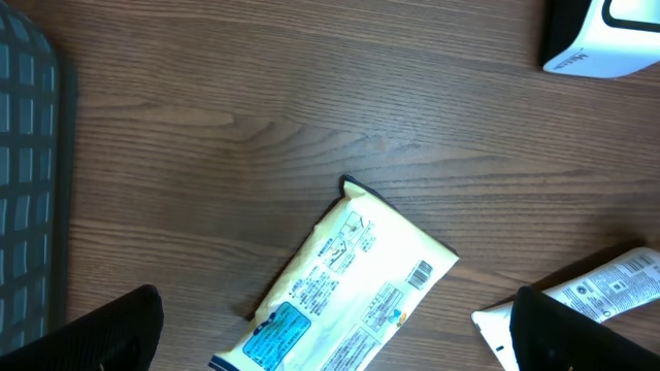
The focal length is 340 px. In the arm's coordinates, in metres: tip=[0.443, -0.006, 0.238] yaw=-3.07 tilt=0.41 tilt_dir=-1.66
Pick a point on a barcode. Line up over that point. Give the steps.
Barcode: at (420, 276)
Going straight down, the gripper lands at: (313, 206)
Error right in the image ≈ 0.098 m
Error up in the image ≈ -0.060 m
Image right, in the arm's axes = (cos(yaw), sin(yaw)) = (cos(-3.07), sin(-3.07)) = (-0.997, -0.072)
Image up, in the arm's axes = (-sin(yaw), cos(yaw)) = (0.072, -0.997)
Move = error right × image right + error up × image up = 0.098 × (-0.997, -0.072) + (-0.060) × (0.072, -0.997) = (-0.102, 0.053) m
Goal = tip + move = (0.443, -0.006) + (-0.102, 0.053) = (0.341, 0.047) m
Length of the move = √((-0.102)² + 0.053²) = 0.115 m
Lined up before the move (within 0.02 m)? 0.115 ≥ 0.02, so no
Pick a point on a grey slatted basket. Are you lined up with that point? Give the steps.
Grey slatted basket: at (37, 73)
Going straight down, the gripper lands at: (313, 206)
Error right in the image ≈ -0.213 m
Error up in the image ≈ 0.109 m
Image right, in the arm's axes = (cos(yaw), sin(yaw)) = (cos(-3.07), sin(-3.07)) = (-0.997, -0.072)
Image up, in the arm's axes = (-sin(yaw), cos(yaw)) = (0.072, -0.997)
Move = error right × image right + error up × image up = -0.213 × (-0.997, -0.072) + 0.109 × (0.072, -0.997) = (0.220, -0.093) m
Goal = tip + move = (0.443, -0.006) + (0.220, -0.093) = (0.663, -0.099) m
Length of the move = √(0.220² + (-0.093)²) = 0.239 m
Lined up (within 0.02 m)? 0.239 ≥ 0.02, so no
